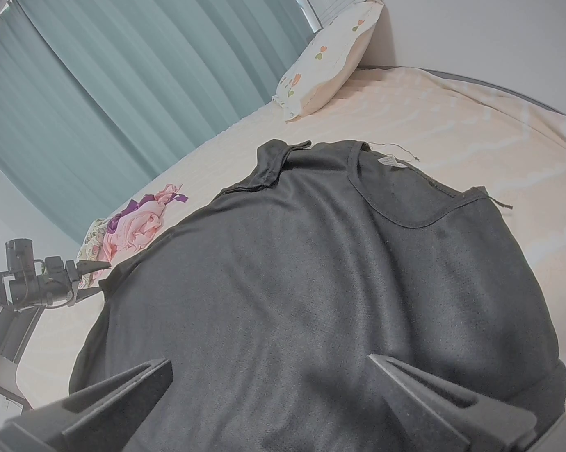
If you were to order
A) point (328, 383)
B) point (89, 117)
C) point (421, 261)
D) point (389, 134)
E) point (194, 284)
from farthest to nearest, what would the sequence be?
point (89, 117)
point (389, 134)
point (194, 284)
point (421, 261)
point (328, 383)

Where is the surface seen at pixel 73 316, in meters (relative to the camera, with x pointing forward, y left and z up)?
(0.426, 0.639, -0.255)

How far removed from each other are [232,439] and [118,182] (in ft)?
7.229

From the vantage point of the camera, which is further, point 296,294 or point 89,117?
point 89,117

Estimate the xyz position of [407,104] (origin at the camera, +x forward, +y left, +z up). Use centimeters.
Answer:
(36.8, -24.8, 24.5)

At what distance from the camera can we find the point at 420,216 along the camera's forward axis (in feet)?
0.572

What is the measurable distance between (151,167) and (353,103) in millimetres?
1720

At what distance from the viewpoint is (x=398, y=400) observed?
2.35 inches

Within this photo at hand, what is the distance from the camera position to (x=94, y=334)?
272mm

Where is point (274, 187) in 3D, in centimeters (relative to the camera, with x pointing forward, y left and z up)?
(33.3, 1.3, 6.0)

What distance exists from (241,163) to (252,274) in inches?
14.53

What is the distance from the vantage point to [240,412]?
0.382 ft

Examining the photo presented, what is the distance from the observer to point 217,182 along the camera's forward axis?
0.507 m

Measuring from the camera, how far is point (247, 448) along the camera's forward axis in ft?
0.303

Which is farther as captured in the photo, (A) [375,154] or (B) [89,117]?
(B) [89,117]

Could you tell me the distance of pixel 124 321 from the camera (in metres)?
0.267

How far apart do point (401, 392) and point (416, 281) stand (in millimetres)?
94

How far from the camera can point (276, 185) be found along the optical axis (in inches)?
13.14

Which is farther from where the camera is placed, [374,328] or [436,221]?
[436,221]

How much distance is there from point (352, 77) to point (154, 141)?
59.33 inches

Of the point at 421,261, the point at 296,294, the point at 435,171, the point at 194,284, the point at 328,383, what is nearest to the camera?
the point at 328,383

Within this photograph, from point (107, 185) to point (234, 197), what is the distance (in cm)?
206.1

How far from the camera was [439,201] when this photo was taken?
0.170 m
